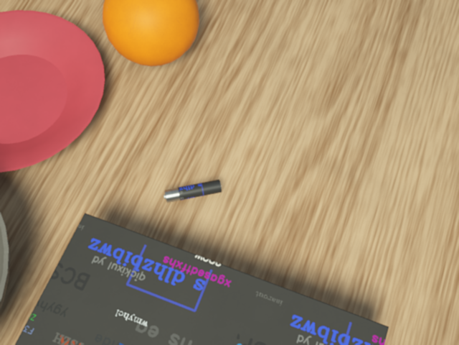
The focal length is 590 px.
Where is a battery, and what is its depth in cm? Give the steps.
Pixel: (192, 190)
Edge pixels: (163, 196), (220, 185)
Apparent size = sqrt((220 - 163)^2 + (196 - 185)^2) = 58 px
True size: about 4.4 cm
Distance from the camera = focal length * true size / apparent size = 590 * 4.4 / 58 = 44.8 cm
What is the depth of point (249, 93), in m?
0.510
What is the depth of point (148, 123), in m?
0.497
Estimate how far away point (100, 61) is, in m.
0.498
